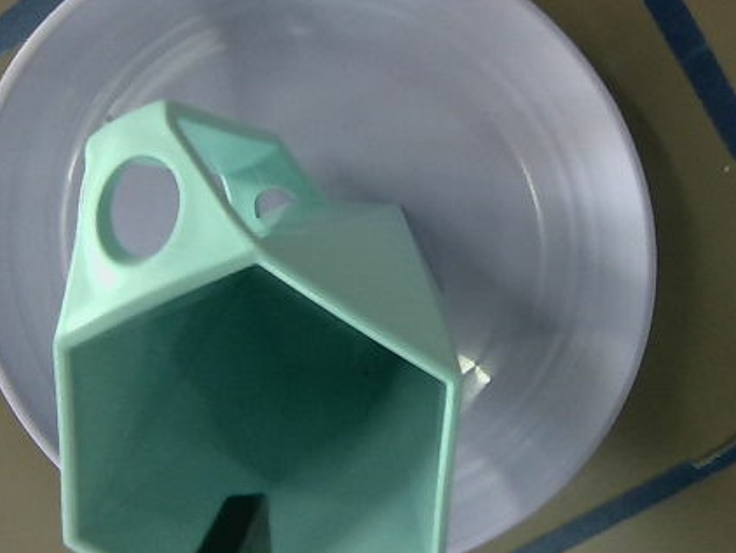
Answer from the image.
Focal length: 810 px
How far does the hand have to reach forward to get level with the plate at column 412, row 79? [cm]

8.8 cm

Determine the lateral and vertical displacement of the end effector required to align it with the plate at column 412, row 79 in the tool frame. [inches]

0.9 in left; 3.5 in up

